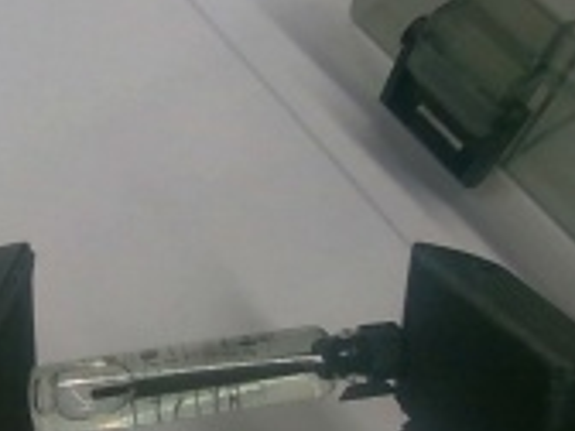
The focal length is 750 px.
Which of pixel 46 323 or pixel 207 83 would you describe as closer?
pixel 46 323

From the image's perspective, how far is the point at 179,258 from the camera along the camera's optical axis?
15.2 cm

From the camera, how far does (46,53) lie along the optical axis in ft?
0.562

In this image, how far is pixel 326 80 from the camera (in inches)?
6.80

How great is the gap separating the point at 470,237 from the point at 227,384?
87mm

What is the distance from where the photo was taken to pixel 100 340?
0.142 metres

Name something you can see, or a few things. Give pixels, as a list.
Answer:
- small clear glass vial (196, 381)

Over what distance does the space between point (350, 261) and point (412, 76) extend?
0.123 feet

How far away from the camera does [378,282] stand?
0.501 ft

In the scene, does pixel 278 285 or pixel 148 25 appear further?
pixel 148 25

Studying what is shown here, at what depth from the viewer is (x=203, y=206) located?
0.515ft

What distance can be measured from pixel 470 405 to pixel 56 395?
0.045 metres

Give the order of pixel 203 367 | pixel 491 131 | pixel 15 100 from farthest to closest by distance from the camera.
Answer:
1. pixel 15 100
2. pixel 491 131
3. pixel 203 367

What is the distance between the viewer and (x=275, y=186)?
0.160 metres

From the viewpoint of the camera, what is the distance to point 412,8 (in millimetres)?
152

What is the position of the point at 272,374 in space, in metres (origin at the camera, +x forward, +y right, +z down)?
(0.085, -0.002, 0.018)

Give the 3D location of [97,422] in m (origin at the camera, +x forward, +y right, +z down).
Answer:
(0.082, -0.022, 0.024)
